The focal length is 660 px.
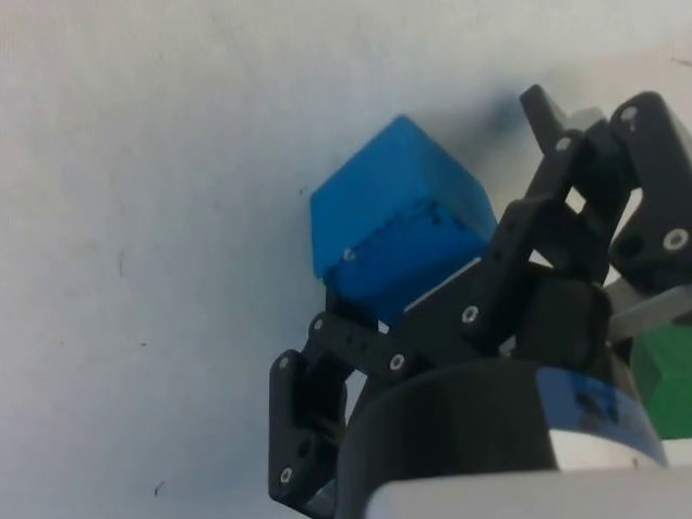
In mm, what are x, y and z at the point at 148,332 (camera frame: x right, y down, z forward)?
(-89, 33, 302)

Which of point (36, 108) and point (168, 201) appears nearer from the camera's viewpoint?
point (36, 108)

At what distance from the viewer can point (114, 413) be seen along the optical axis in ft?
1.110

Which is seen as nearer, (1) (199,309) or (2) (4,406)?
(1) (199,309)

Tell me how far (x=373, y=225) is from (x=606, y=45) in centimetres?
10.3

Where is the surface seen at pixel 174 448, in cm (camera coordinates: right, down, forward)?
(-9.3, 10.3, 36.2)

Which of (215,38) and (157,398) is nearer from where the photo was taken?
(215,38)

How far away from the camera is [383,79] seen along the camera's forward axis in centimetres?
23.0

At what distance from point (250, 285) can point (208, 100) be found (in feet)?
0.288

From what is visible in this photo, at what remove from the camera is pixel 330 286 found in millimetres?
225

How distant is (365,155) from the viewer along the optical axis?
0.790ft

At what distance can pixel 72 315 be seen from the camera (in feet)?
0.955

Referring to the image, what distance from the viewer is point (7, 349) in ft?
0.989

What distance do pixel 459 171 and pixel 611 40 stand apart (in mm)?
67

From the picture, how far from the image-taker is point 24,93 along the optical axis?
22.3 centimetres

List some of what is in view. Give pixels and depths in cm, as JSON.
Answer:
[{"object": "blue block", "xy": [396, 227], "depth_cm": 21.0}, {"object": "green block", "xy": [668, 369], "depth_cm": 27.5}]

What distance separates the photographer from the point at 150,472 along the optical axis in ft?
1.231

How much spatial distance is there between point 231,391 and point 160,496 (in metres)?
0.106
